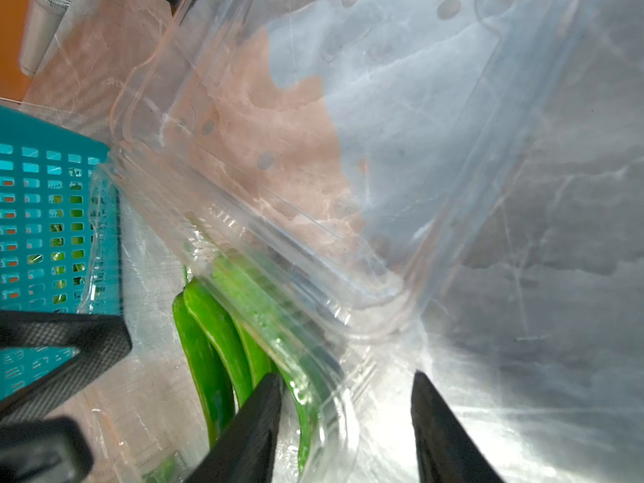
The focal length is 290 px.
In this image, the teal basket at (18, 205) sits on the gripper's left.
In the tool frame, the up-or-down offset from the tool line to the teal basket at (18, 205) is 0.4 centimetres up.
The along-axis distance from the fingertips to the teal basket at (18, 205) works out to 13.2 centimetres.
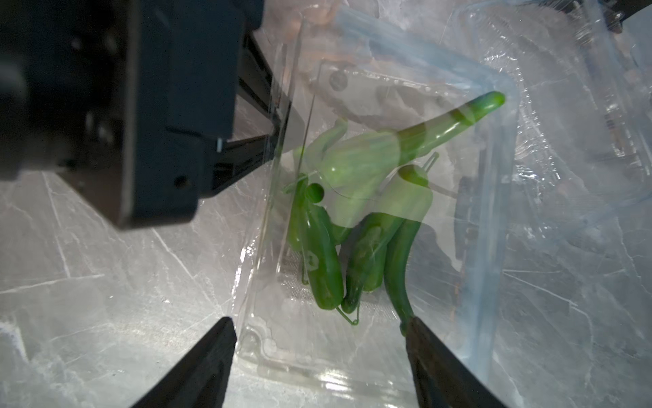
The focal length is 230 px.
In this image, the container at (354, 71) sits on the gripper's right.
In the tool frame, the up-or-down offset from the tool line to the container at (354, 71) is 9.2 centimetres up.
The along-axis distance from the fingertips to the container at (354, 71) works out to 17.3 centimetres.
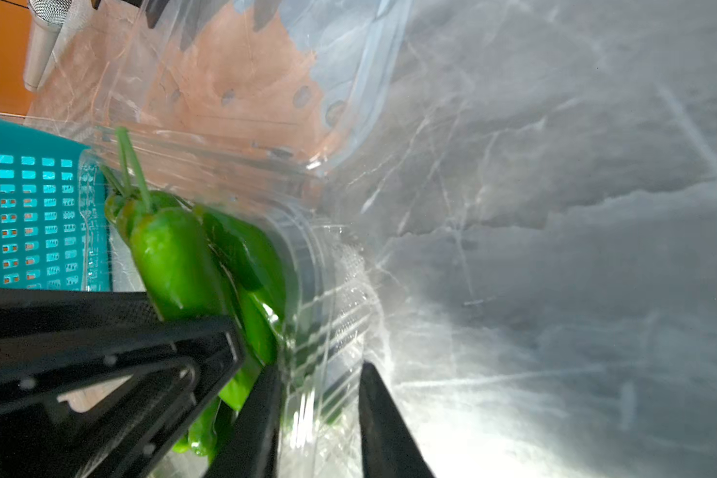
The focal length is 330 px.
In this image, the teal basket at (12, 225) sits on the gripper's left.
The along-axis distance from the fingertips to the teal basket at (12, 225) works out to 15.3 centimetres.
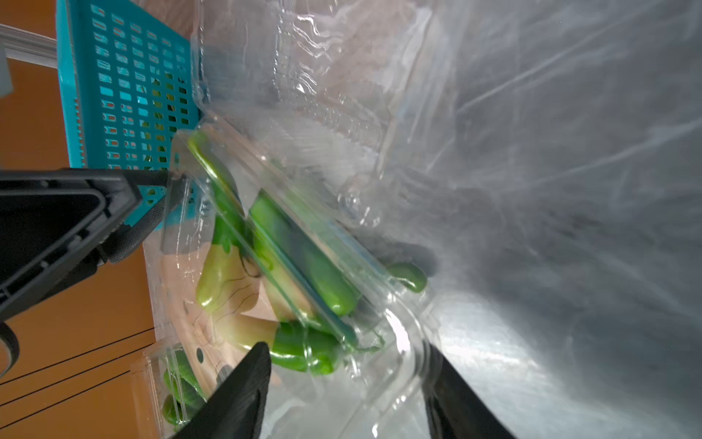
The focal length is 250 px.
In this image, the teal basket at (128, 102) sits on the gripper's left.
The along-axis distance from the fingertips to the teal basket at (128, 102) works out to 19.6 centimetres.
